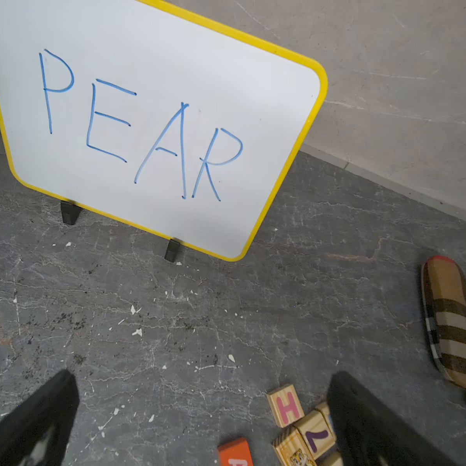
Measured from the camera, the closer of the block @ 282,399 and the whiteboard is the whiteboard.
The block @ 282,399 is approximately 1.3 in in width.
